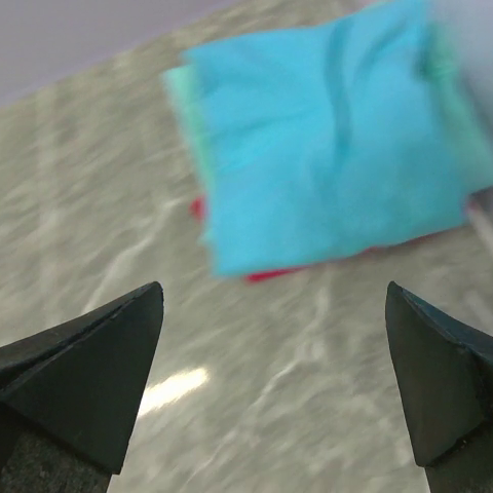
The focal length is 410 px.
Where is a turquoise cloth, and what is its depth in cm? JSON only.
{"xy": [338, 143], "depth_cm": 29.8}
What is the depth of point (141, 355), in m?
0.128
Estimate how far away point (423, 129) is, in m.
0.275
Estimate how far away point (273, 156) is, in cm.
32.1
